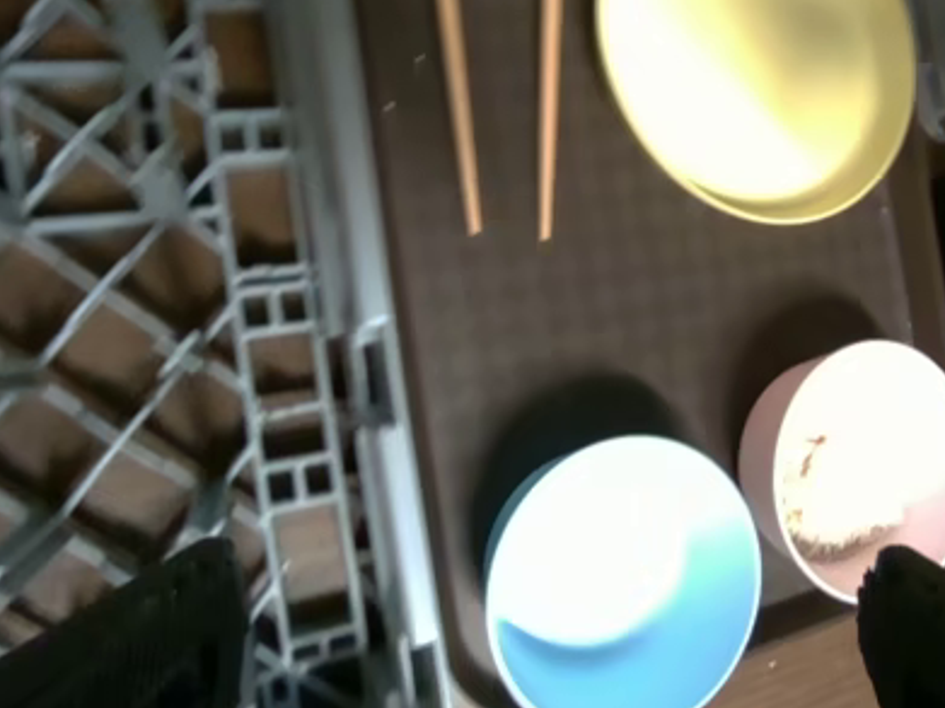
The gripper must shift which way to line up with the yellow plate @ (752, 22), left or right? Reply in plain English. That's right.
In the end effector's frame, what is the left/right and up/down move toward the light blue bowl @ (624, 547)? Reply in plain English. Go 3 cm to the right and 18 cm down.
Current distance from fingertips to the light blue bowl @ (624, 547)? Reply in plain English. 27 cm from the fingertips.
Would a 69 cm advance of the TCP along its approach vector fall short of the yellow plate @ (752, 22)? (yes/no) no
